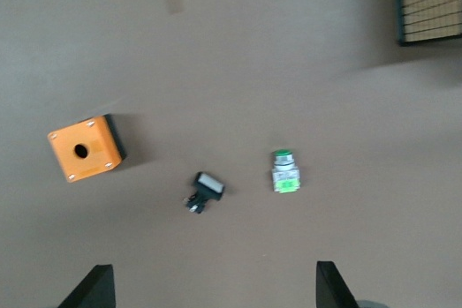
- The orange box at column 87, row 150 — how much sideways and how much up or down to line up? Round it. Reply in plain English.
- 21 centimetres left and 2 centimetres up to line up with the orange box.
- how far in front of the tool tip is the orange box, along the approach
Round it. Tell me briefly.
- Around 33 centimetres forward.
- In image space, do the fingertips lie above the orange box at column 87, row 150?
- No.
